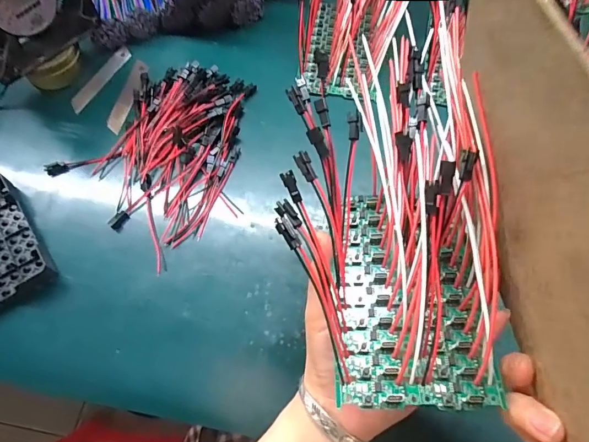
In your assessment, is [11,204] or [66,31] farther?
[66,31]

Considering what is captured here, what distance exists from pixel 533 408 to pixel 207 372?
0.757 feet

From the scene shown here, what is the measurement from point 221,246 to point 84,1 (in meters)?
0.273

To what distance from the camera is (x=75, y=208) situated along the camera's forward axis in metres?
0.372

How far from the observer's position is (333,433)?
254mm

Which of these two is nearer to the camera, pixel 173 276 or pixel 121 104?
pixel 173 276

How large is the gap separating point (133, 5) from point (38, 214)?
240 mm

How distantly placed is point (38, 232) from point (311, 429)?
0.288 meters

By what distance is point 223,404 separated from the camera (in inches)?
12.39

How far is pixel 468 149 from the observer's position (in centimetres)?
22.3

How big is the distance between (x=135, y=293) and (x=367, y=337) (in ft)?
0.684

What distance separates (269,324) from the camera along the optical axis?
1.115 ft

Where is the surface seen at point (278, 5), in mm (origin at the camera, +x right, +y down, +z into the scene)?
(-20, -264, 483)

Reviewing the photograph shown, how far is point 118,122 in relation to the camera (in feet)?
1.336

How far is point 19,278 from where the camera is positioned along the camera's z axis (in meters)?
0.335

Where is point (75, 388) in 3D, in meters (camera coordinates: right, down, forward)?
(-0.175, 0.133, 0.315)

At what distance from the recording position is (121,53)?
44.3 cm

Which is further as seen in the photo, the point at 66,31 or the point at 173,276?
the point at 66,31

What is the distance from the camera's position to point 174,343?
33.3cm

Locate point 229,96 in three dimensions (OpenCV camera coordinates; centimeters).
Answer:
(-6.8, -12.9, 41.1)

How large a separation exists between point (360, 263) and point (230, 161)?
0.194 meters
